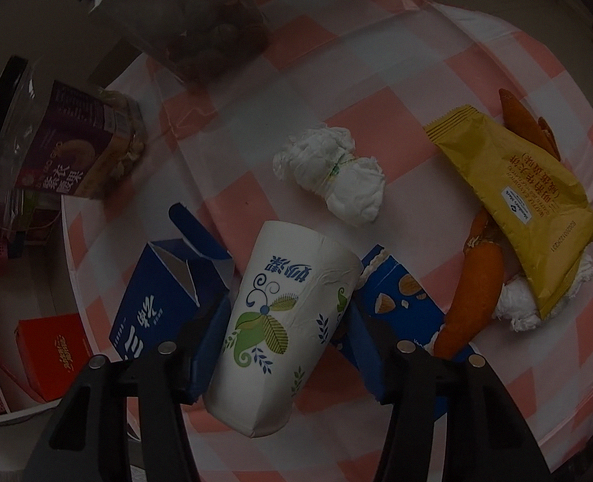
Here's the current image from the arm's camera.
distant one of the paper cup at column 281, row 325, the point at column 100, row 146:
point at column 100, row 146
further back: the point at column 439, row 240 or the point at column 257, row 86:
point at column 257, row 86
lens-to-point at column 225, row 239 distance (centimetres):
16
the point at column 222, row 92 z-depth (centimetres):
17
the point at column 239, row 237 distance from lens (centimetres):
16
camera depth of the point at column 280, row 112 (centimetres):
16
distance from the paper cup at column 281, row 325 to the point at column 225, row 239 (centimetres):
9
